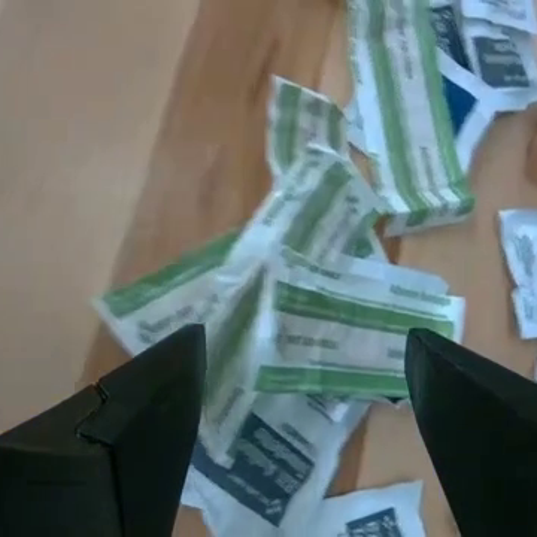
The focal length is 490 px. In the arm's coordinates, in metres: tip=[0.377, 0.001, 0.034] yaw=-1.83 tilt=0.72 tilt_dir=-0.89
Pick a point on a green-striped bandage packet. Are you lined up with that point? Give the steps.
Green-striped bandage packet: pixel (422, 188)
Going straight down, the gripper lands at: (290, 358)
Error right in the picture ≈ 0.059 m
Error up in the picture ≈ 0.059 m
Picture right, in the arm's axes = (cos(yaw), sin(yaw)) = (cos(-1.83), sin(-1.83)) = (-0.256, -0.967)
Picture up, in the arm's axes = (-sin(yaw), cos(yaw)) = (0.967, -0.256)
Move = error right * picture right + error up * picture up = 0.059 * (-0.256, -0.967) + 0.059 * (0.967, -0.256) = (0.042, -0.072) m
Goal = tip + move = (0.377, 0.001) + (0.042, -0.072) = (0.419, -0.071) m
Distance to move = sqrt(0.042^2 + (-0.072)^2) = 0.083 m
Lined up (within 0.02 m)? 0.083 >= 0.02, so no
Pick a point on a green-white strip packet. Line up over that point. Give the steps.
Green-white strip packet: pixel (346, 315)
Going straight down, the gripper lands at: (290, 358)
Error right in the picture ≈ 0.025 m
Error up in the picture ≈ 0.013 m
Picture right, in the arm's axes = (cos(yaw), sin(yaw)) = (cos(-1.83), sin(-1.83)) = (-0.256, -0.967)
Picture up, in the arm's axes = (-sin(yaw), cos(yaw)) = (0.967, -0.256)
Move = error right * picture right + error up * picture up = 0.025 * (-0.256, -0.967) + 0.013 * (0.967, -0.256) = (0.006, -0.028) m
Goal = tip + move = (0.377, 0.001) + (0.006, -0.028) = (0.383, -0.027) m
Distance to move = sqrt(0.006^2 + (-0.028)^2) = 0.029 m
Lined up before the move (within 0.02 m)? 0.029 >= 0.02, so no
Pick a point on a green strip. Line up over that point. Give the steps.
Green strip: pixel (127, 299)
Going straight down, the gripper lands at: (290, 358)
Error right in the picture ≈ -0.037 m
Error up in the picture ≈ 0.015 m
Picture right, in the arm's axes = (cos(yaw), sin(yaw)) = (cos(-1.83), sin(-1.83)) = (-0.256, -0.967)
Picture up, in the arm's axes = (-sin(yaw), cos(yaw)) = (0.967, -0.256)
Move = error right * picture right + error up * picture up = -0.037 * (-0.256, -0.967) + 0.015 * (0.967, -0.256) = (0.024, 0.032) m
Goal = tip + move = (0.377, 0.001) + (0.024, 0.032) = (0.401, 0.033) m
Distance to move = sqrt(0.024^2 + 0.032^2) = 0.040 m
Lined up before the move (within 0.02 m)? 0.040 >= 0.02, so no
